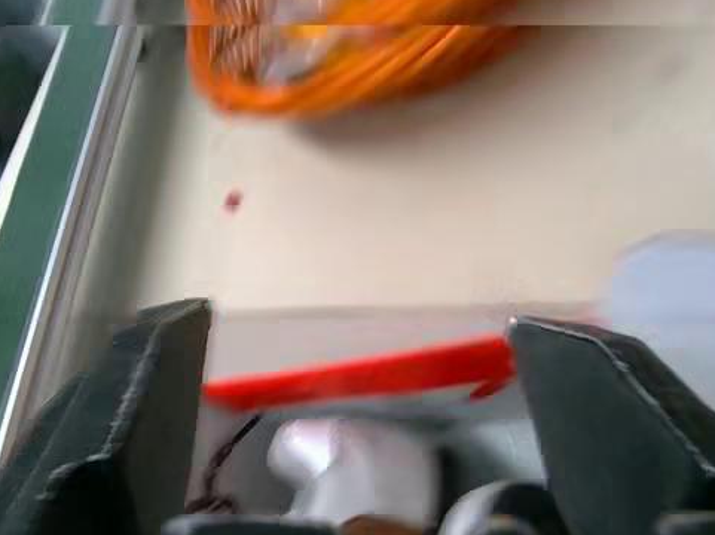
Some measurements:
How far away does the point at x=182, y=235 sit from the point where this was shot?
~39 centimetres
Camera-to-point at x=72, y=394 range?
~6 centimetres
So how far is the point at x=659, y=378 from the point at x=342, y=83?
~22 centimetres
